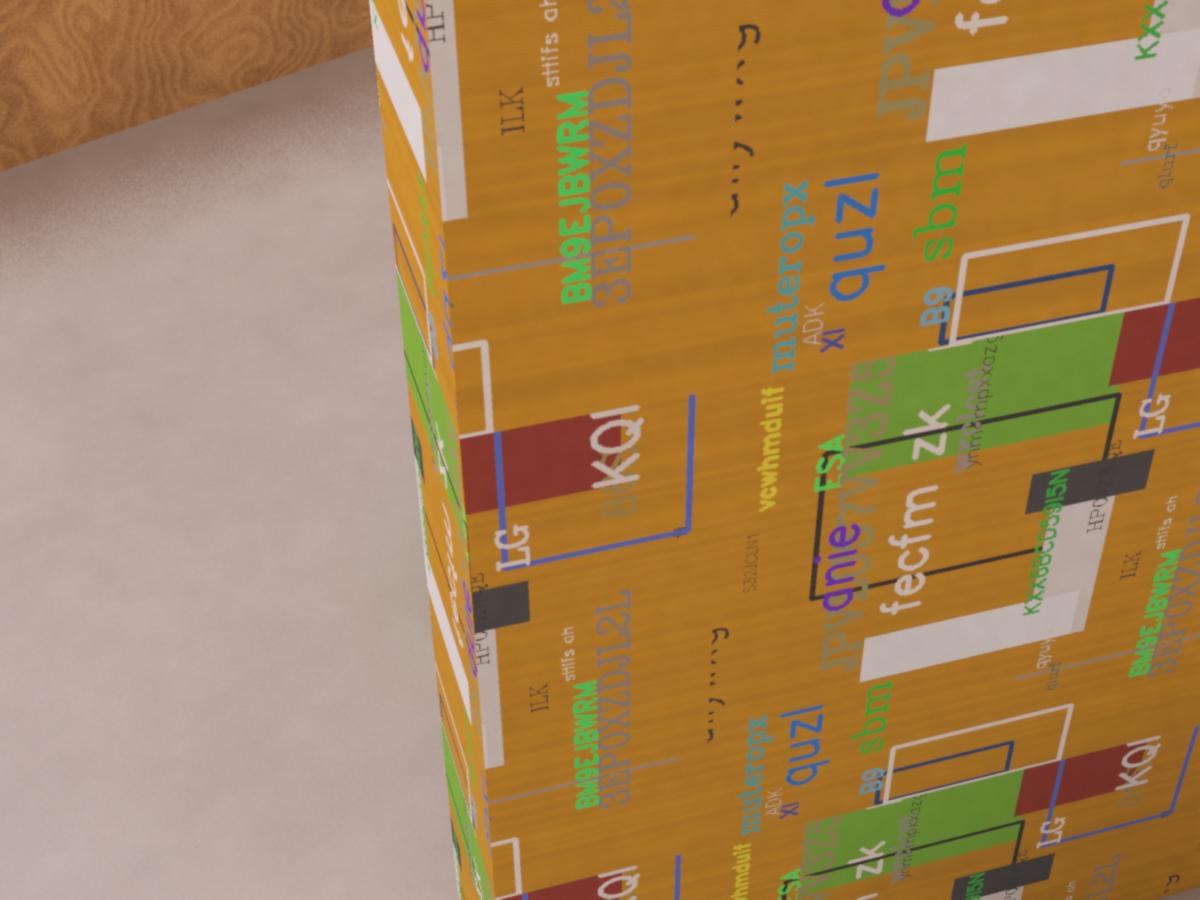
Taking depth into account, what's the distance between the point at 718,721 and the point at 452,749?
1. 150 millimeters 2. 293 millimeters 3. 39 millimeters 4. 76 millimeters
4
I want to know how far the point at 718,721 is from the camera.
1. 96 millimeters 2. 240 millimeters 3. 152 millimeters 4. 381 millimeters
4
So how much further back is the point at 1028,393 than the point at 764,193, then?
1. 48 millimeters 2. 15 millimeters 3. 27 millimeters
1
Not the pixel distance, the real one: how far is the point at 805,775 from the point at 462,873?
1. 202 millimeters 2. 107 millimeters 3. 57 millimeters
2
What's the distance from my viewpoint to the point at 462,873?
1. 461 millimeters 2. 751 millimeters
1
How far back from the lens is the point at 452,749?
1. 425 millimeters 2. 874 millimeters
1
